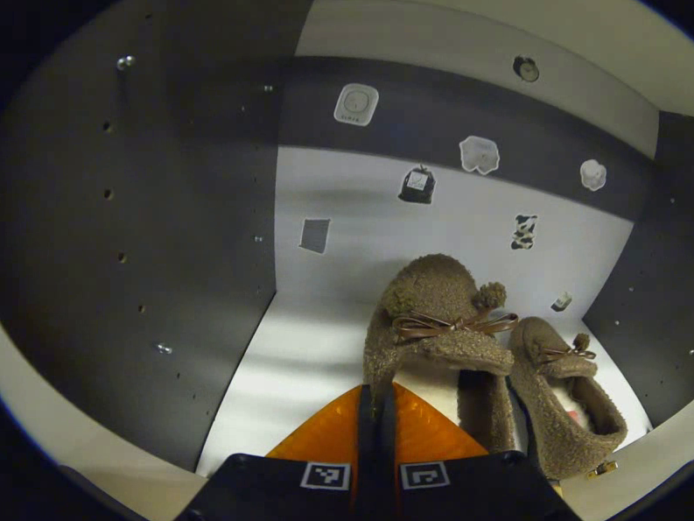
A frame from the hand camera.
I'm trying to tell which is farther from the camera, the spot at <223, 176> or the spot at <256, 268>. Out of the spot at <223, 176> and the spot at <256, 268>, the one further from the camera is the spot at <256, 268>.
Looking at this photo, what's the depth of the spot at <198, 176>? The camera depth at the spot at <198, 176> is 15.5 centimetres.
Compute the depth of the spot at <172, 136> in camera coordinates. Relative to the camera, the spot at <172, 136> sits at a depth of 11.7 centimetres.
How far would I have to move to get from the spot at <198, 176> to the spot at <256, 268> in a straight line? The vector from the spot at <198, 176> to the spot at <256, 268> has a length of 15.8 centimetres.
